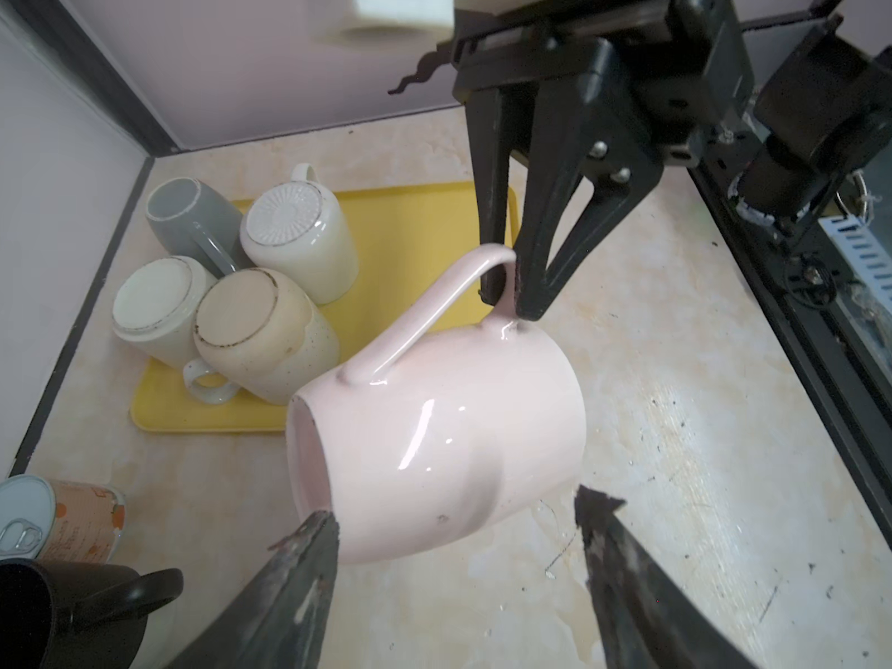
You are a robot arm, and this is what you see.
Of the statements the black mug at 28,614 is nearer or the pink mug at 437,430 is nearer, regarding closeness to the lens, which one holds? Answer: the pink mug is nearer
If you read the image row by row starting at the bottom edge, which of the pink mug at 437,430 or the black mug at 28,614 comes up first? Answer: the black mug
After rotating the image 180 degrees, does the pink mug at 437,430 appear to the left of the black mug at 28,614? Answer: yes
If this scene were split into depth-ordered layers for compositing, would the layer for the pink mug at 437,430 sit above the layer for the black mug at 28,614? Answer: yes
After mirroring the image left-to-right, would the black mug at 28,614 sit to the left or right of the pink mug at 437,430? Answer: right
